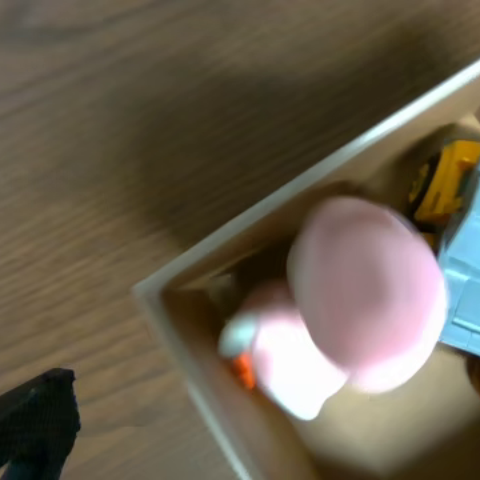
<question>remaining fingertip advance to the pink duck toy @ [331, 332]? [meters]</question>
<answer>about 0.044 meters</answer>
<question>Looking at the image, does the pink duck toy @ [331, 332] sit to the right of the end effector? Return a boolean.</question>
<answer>true</answer>
